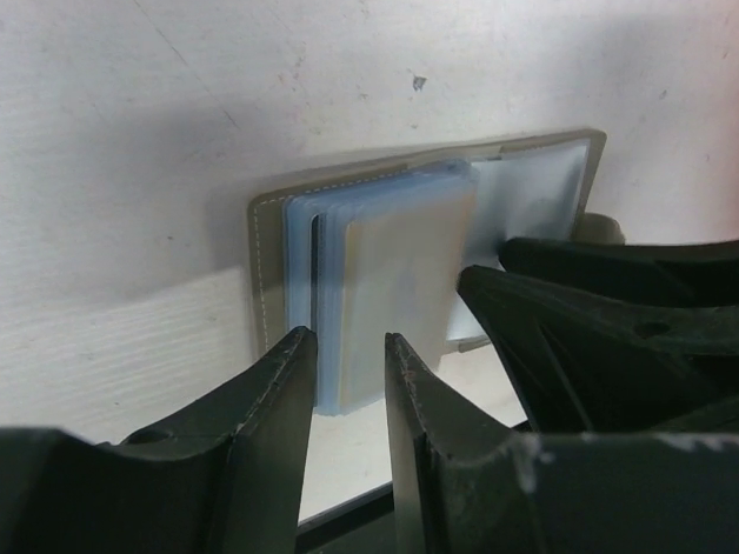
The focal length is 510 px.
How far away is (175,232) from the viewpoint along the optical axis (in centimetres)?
15.5

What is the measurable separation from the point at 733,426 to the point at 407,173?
0.392ft

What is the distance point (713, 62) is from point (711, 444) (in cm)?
26.5

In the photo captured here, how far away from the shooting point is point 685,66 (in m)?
0.226

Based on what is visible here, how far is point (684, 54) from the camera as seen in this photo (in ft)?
0.726

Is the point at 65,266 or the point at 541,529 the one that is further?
the point at 65,266

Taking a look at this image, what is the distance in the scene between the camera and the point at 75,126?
5.02 inches

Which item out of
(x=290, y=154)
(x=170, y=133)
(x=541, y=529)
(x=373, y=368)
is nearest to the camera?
(x=541, y=529)

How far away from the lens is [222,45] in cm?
13.4

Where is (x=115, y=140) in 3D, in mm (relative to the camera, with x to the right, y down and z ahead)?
(-67, -36, 134)

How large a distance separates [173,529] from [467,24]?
0.165 meters

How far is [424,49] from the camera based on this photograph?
16.2 centimetres

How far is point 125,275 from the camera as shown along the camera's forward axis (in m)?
0.154

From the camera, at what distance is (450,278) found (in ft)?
0.648

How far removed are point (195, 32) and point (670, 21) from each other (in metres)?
0.188

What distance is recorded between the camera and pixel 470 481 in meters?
0.040

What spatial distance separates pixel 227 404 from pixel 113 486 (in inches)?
1.97

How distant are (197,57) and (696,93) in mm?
227

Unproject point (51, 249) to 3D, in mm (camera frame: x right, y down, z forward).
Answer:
(-89, -8, 140)

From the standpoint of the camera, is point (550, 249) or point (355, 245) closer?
point (355, 245)

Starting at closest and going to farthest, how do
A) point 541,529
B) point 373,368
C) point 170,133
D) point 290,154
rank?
point 541,529 → point 170,133 → point 290,154 → point 373,368

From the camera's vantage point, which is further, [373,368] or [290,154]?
[373,368]

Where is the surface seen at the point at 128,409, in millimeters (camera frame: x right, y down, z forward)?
(-86, 48, 181)
